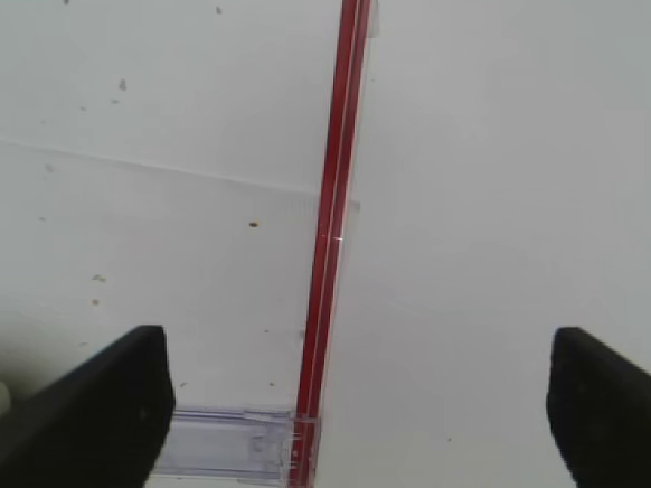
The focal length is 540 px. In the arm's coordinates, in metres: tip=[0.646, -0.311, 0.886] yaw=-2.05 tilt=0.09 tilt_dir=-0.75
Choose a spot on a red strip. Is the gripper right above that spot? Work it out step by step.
Red strip: at (337, 190)
Going straight down, the gripper lands at: (351, 217)
Error right in the picture ≈ -0.006 m
Error up in the picture ≈ 0.012 m
Picture right, in the arm's axes = (cos(yaw), sin(yaw)) = (cos(-2.05), sin(-2.05)) = (-0.461, -0.887)
Picture up, in the arm's axes = (-sin(yaw), cos(yaw)) = (0.887, -0.461)
Move = error right × picture right + error up × picture up = -0.006 × (-0.461, -0.887) + 0.012 × (0.887, -0.461) = (0.013, 0.000) m
Target = tip + move = (0.646, -0.311) + (0.013, 0.000) = (0.659, -0.311) m
Length of the move = √(0.013² + 0.000²) = 0.013 m
Lined up (within 0.02 m)? 0.013 < 0.02, so yes
